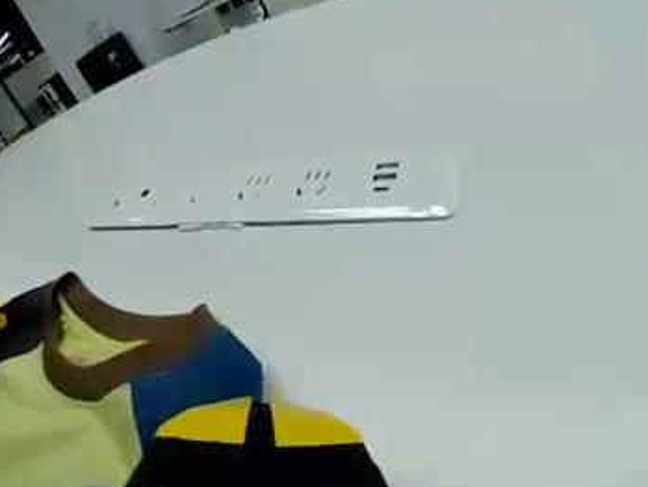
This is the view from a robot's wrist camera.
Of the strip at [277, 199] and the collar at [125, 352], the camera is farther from the strip.
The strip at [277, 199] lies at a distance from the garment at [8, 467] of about 229 mm.
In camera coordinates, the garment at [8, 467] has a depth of 132 mm.
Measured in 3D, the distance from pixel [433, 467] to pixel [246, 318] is 109 mm.
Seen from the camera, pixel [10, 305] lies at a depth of 228 mm.
